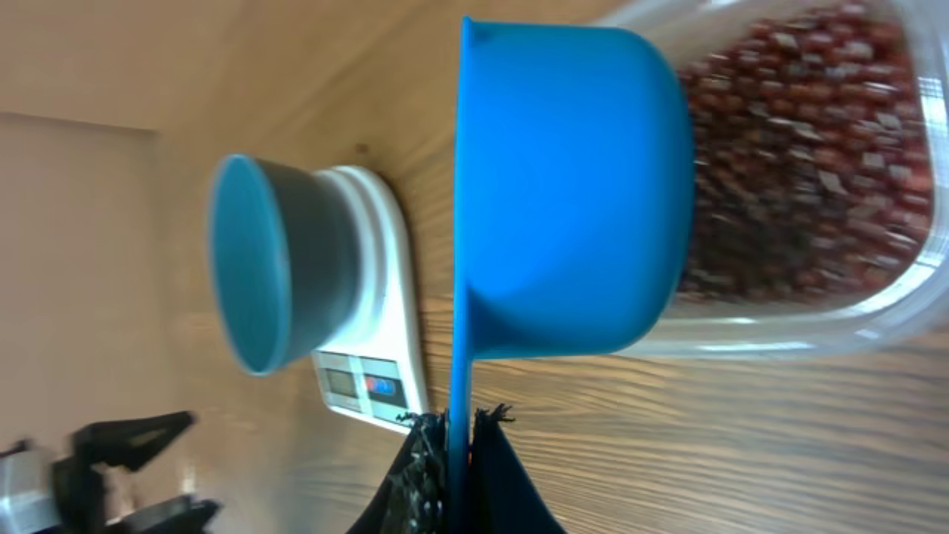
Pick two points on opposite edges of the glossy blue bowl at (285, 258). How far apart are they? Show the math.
Actual size: about 13.9 cm
Edges: (283, 165), (283, 365)
Apparent size = 365 - 165 = 200 px
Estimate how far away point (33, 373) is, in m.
0.869
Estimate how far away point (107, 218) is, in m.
0.955
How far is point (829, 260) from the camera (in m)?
0.149
